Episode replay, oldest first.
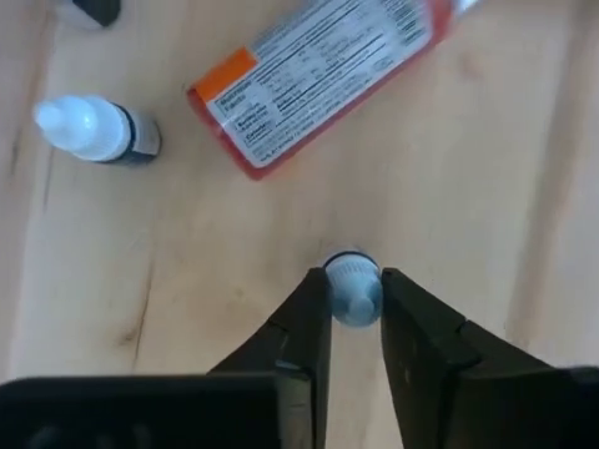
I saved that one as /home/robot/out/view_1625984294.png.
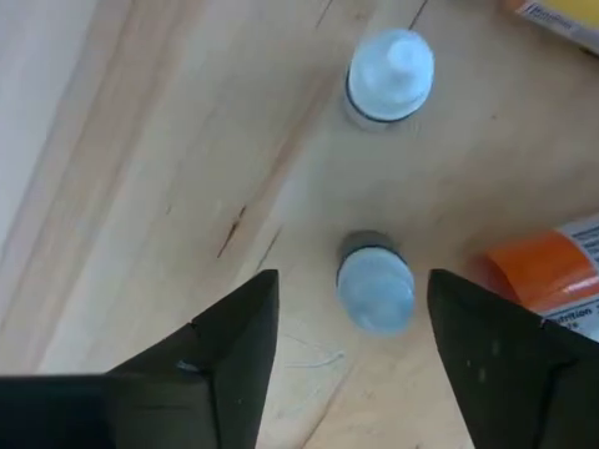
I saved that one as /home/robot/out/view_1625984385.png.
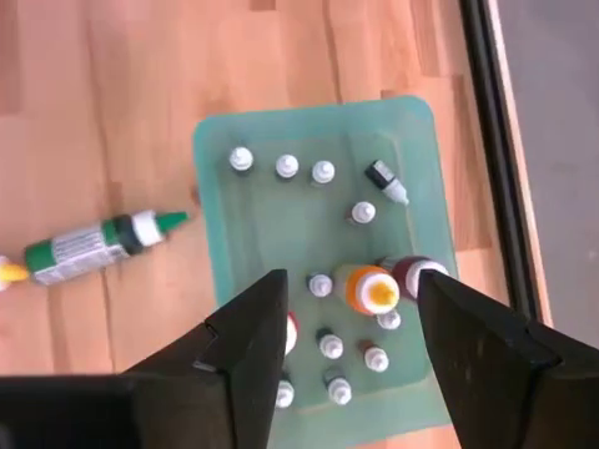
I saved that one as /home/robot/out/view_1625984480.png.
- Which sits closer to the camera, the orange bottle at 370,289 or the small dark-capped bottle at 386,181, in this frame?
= orange bottle
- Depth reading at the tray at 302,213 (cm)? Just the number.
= 36.6
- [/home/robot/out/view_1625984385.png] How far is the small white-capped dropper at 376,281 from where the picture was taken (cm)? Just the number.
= 8.4
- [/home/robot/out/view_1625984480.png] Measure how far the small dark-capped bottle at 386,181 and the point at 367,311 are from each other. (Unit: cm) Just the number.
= 13.1
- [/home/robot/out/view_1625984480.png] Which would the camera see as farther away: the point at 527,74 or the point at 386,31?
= point at 527,74
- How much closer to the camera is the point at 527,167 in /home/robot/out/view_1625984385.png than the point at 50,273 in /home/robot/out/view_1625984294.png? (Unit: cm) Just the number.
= 3.5
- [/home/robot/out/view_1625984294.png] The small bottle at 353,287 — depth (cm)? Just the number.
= 9.9
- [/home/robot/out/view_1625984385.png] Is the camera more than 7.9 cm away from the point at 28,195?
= yes
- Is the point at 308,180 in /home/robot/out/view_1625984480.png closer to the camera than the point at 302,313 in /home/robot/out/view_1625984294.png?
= no
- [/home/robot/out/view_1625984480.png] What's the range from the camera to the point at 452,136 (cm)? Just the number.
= 38.5
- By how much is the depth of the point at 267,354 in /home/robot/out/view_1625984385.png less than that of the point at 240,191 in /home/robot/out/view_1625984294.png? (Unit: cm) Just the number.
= 5.5
